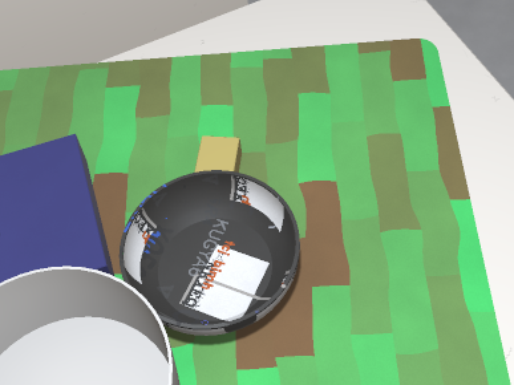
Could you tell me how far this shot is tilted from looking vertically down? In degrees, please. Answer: 34
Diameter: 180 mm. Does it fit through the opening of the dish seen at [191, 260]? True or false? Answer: False.
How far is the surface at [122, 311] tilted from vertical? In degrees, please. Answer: 5
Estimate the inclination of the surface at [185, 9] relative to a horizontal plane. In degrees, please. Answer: 90
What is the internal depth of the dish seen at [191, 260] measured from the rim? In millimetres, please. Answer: 25
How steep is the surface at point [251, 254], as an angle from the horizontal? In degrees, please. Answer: 0
